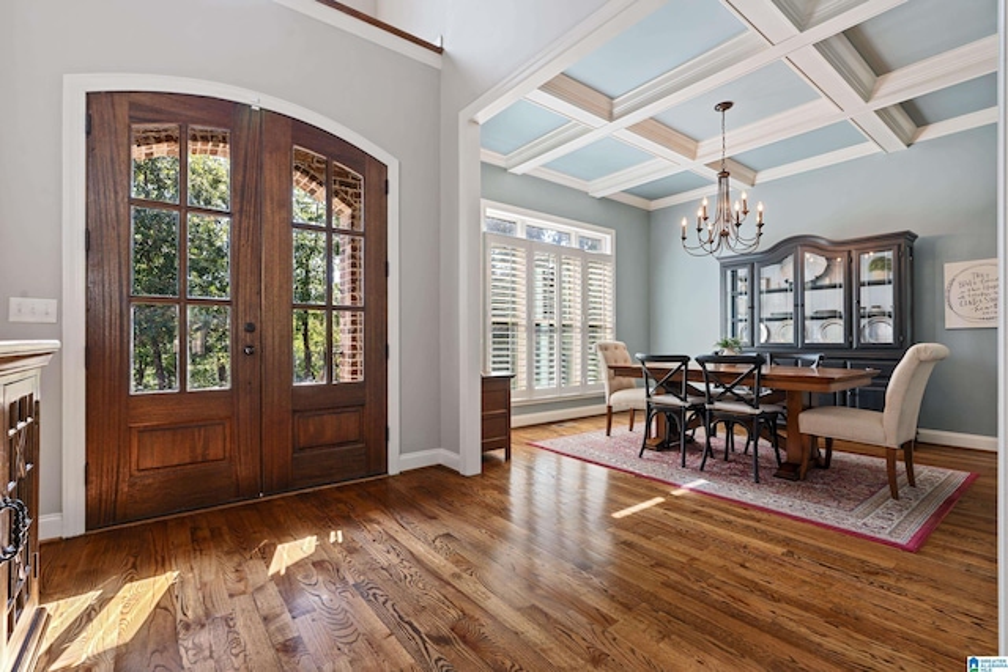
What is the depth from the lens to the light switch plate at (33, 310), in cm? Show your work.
Edges: (8, 309), (57, 311)
Real size across the view: about 24.0 cm
Size in the image = sqrt((57 - 8)^2 + (311 - 309)^2) = 49 px
Focal length: about 470 px
Distance from the camera = focal length * real size / size in the image = 470 * 24.0 / 49 = 230.2 cm
